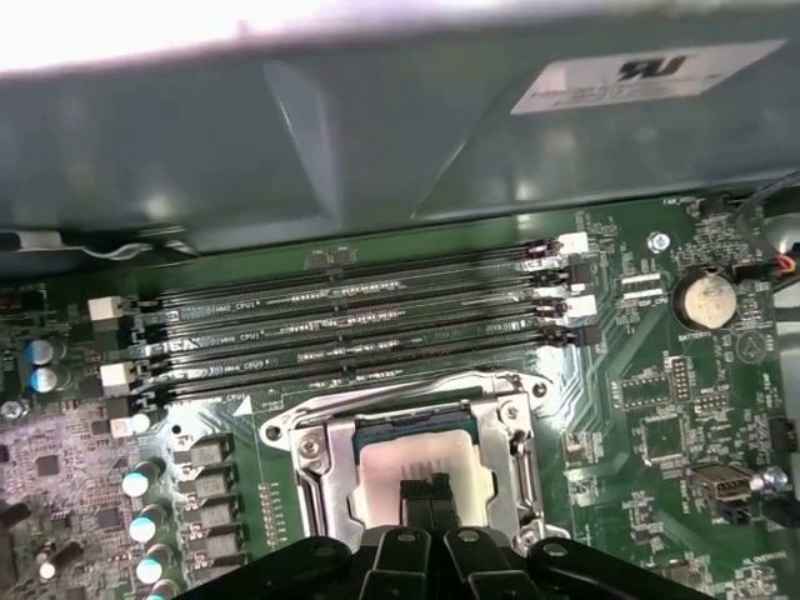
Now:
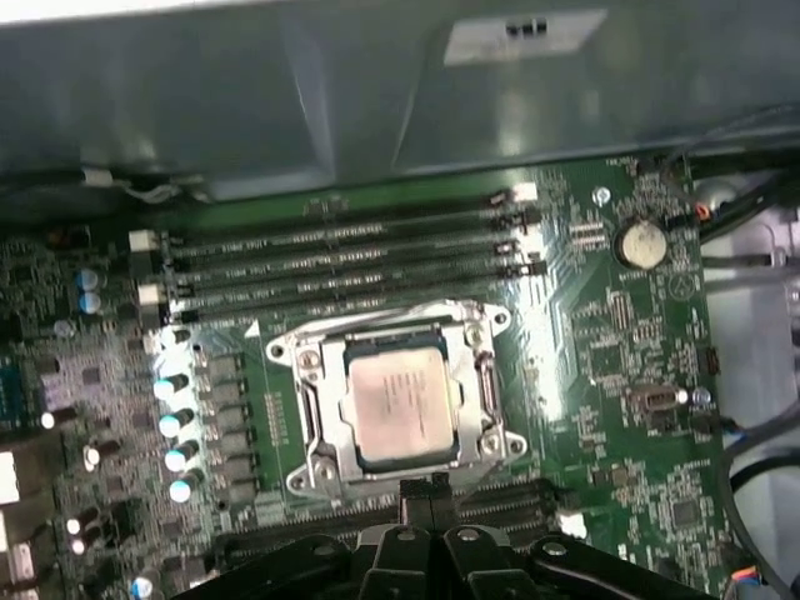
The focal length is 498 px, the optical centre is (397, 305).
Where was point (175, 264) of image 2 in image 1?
[148, 332]
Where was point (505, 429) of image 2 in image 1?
[546, 522]
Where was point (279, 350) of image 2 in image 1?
[275, 432]
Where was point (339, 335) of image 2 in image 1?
[347, 415]
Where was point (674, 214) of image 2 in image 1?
[744, 262]
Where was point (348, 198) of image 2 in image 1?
[357, 248]
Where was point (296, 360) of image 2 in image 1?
[296, 445]
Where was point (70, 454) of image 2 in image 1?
[22, 561]
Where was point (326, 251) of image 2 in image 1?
[332, 313]
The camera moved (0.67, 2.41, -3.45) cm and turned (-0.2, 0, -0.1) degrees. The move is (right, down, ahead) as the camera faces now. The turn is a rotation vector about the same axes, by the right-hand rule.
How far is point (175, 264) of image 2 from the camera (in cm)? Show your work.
Same point in image 1: (148, 332)
Lens distortion: small
With the camera's turn undone = (148, 332) rotated by (0.2, 0, 0.1) degrees = (148, 330)
Shift in y = 330 - 264 = 66 px
Pixels from centre = 330 - 305 = 25 px
Depth = (focal length × move down - pixels from centre × move ahead) / shift = (498 × 2.41 - 25 × (-3.45)) / 66 = (1200.18 - (-86.25)) / 66 = 1286.43 / 66 = 19.5 cm
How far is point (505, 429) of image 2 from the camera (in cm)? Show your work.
Same point in image 1: (546, 522)
Lens distortion: small
With the camera's turn undone = (546, 522) rotated by (0.2, 0, 0.1) degrees = (545, 520)
Shift in y = 520 - 429 = 91 px
Pixels from centre = 520 - 305 = 215 px
Depth = (focal length × move down - pixels from centre × move ahead) / shift = (498 × 2.41 - 215 × (-3.45)) / 91 = (1200.18 - (-741.75)) / 91 = 1941.93 / 91 = 21.3 cm
